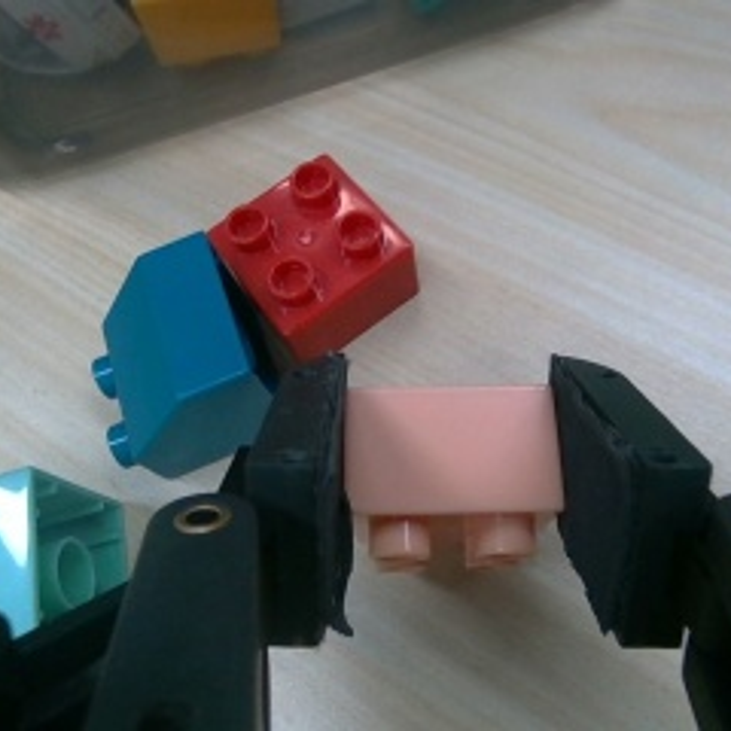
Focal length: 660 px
Starting at the red brick at column 318, row 263 in the picture, which direction, right or left, leads horizontally to the dark teal brick at column 181, row 354? left
To wedge a folded napkin into the gap between the dark teal brick at column 181, row 354 and the red brick at column 318, row 263, which side of the dark teal brick at column 181, row 354 should it go against, from the camera's view: right or left? right
